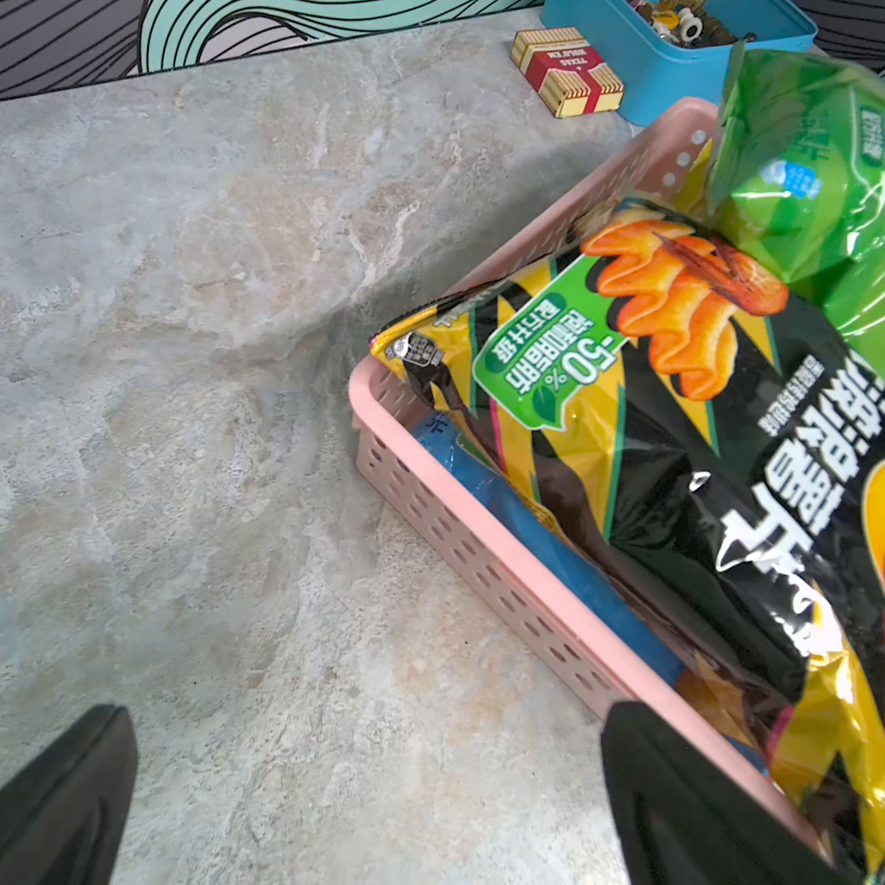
> Where's the pink basket located at x=374, y=386 relative to you, gripper frame, all three ways? Answer in a sentence.
Seen from the gripper's frame, the fingertips reach the pink basket located at x=374, y=386 by moving 3 millimetres to the right, 8 millimetres up and 145 millimetres forward.
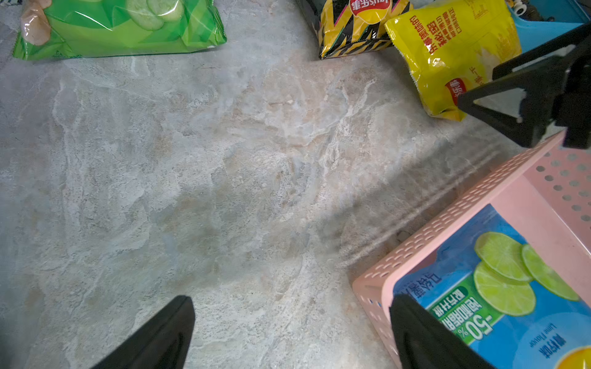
> Where's the black-and-yellow bag located at x=347, y=22 relative to you, gripper frame, all three ways? Answer in a sentence.
Seen from the gripper's frame, the fingertips reach the black-and-yellow bag located at x=347, y=22 by moving 78 millimetres to the right, 150 millimetres up and 291 millimetres forward.
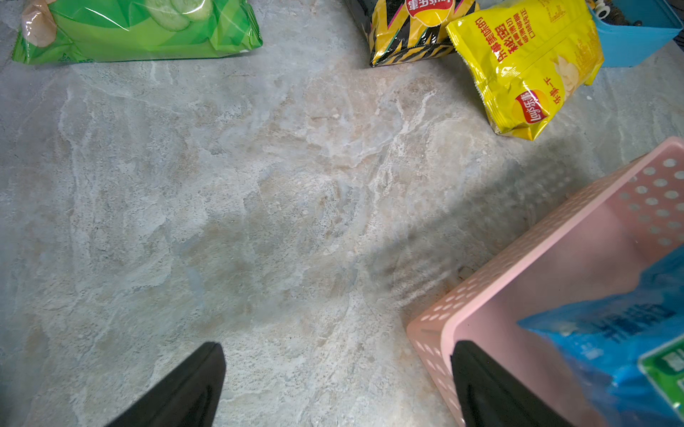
> Where's the black-and-yellow bag located at x=402, y=25 relative to you, gripper frame, all three ways? Answer in a sentence.
Seen from the gripper's frame, the fingertips reach the black-and-yellow bag located at x=402, y=25 by moving 77 millimetres to the right, 150 millimetres up and 287 millimetres forward.
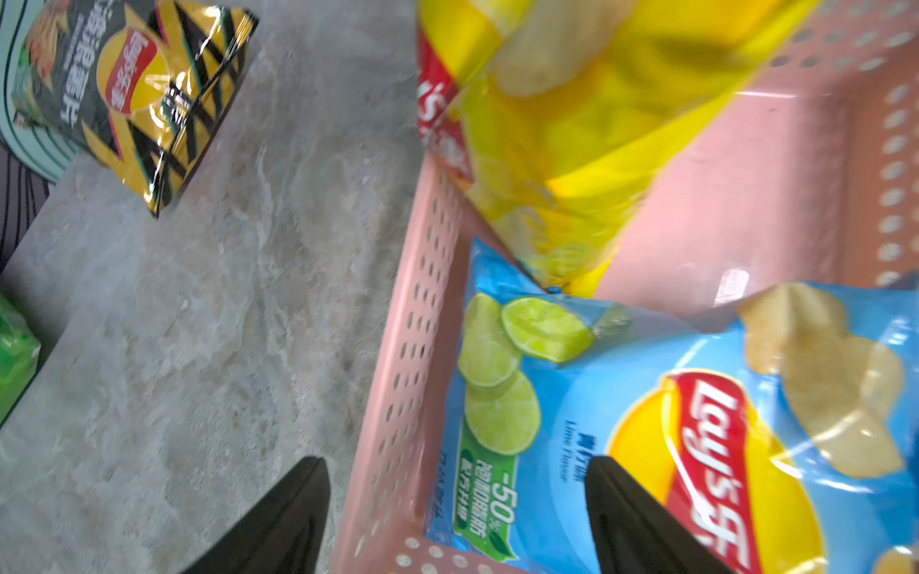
> Where's the yellow bag located at x=566, y=92 relative to you, gripper frame, all three ways? Answer in a sentence.
Seen from the gripper's frame, the fingertips reach the yellow bag located at x=566, y=92 by moving 28 millimetres to the right, 93 millimetres up and 31 millimetres forward.
